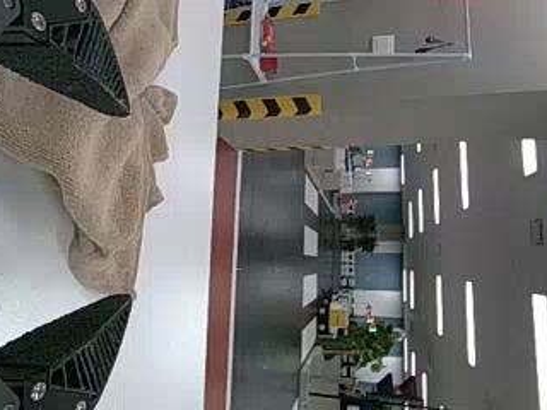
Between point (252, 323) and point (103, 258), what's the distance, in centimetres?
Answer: ~347.5 centimetres
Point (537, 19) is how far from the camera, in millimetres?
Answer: 1968 millimetres or so.
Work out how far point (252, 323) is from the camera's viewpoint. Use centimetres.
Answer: That's 364.0 centimetres.
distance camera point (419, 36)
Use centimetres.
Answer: 210.4 centimetres, roughly.
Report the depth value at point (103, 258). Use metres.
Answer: Depth: 0.348 metres.
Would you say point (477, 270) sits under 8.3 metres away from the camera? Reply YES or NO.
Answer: YES
